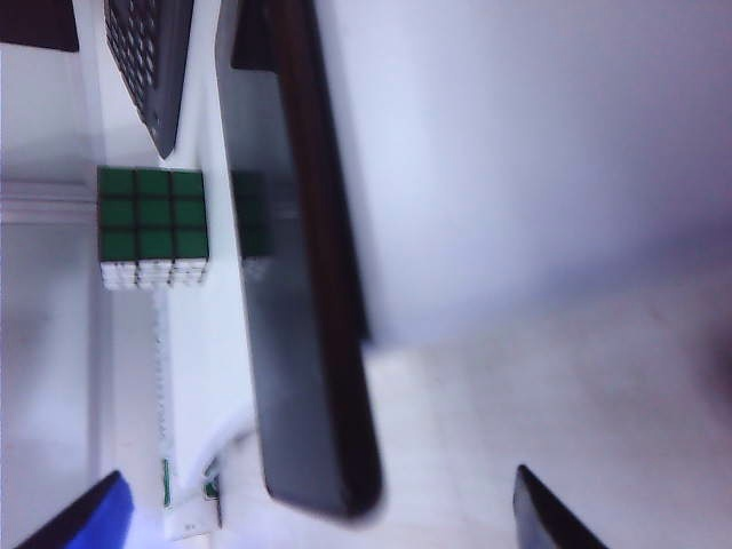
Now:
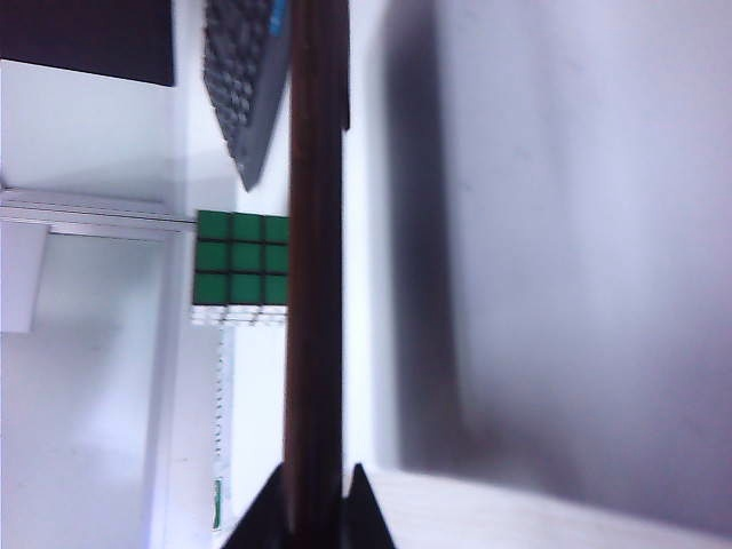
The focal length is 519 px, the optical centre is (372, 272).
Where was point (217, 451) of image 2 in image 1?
[162, 431]
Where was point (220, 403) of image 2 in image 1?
[161, 383]
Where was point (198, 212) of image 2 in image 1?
[100, 170]
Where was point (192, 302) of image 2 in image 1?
[100, 259]
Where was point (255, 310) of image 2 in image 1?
[169, 267]
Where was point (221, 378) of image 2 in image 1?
[160, 358]
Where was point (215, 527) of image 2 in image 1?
[166, 505]
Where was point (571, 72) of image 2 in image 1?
out of view
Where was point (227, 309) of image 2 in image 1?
[138, 267]
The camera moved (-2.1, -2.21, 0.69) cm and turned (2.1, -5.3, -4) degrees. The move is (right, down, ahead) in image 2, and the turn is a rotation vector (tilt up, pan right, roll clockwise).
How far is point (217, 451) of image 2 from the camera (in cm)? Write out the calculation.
In image 1: (162, 431)
Lens distortion: small
Without the rotation = (162, 431) rotated by (-2.1, 5.3, 4) degrees = (203, 433)
Shift in y = 433 - 451 = -18 px
Pixels from centre = 433 - 272 = 161 px
Depth = (focal length · move down - pixels from centre · move ahead) / shift = (519 · (-2.21) - 161 · 0.69) / (-18) = (-1146.99 - 111.09) / (-18) = -1258.08 / (-18) = 69.9 cm
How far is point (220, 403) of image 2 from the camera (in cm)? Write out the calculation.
In image 1: (161, 383)
Lens distortion: small
Without the rotation = (161, 383) rotated by (-2.1, 5.3, 4) degrees = (206, 386)
Shift in y = 386 - 403 = -17 px
Pixels from centre = 386 - 272 = 114 px
Depth = (focal length · move down - pixels from centre · move ahead) / shift = (519 · (-2.21) - 114 · 0.69) / (-17) = (-1146.99 - 78.66) / (-17) = -1225.65 / (-17) = 72.1 cm
